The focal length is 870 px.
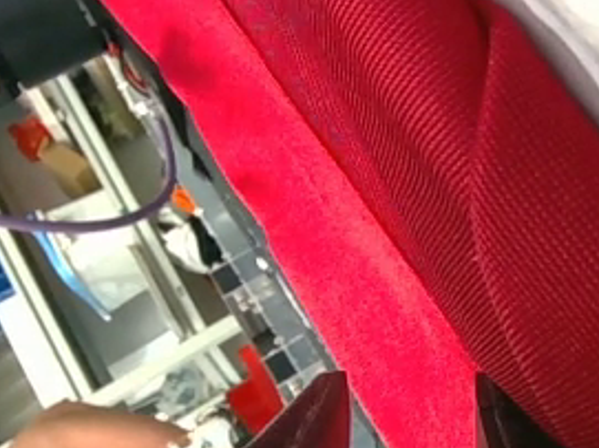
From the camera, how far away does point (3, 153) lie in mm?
2736

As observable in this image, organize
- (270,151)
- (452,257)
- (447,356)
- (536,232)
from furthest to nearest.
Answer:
(270,151) → (447,356) → (452,257) → (536,232)

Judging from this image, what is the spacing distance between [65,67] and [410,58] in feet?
1.546

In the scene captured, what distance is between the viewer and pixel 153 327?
2.463 metres

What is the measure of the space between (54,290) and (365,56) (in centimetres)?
251.6

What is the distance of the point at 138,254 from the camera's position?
2.395 meters

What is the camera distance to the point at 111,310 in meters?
2.508

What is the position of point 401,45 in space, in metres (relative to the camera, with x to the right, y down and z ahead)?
(0.009, -0.016, 0.081)

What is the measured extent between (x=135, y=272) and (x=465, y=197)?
2.387 meters

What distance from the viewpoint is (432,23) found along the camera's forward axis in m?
0.080

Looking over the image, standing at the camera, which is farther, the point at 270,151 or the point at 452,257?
the point at 270,151

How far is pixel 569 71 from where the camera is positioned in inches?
2.82

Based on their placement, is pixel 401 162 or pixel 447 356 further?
pixel 447 356

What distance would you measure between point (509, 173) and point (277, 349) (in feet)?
2.949

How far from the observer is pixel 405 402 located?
6.99 inches

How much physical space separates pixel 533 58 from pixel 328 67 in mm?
30

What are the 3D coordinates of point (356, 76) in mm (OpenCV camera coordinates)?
(6, -15, 89)

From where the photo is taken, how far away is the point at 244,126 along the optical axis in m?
0.205

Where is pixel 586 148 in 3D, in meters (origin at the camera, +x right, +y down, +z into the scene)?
(0.024, -0.006, 0.071)

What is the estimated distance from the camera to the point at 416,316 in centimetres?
16.1

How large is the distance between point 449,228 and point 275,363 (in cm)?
83.1

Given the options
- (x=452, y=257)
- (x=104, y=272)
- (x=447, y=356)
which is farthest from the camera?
(x=104, y=272)

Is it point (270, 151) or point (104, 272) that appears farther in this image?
point (104, 272)
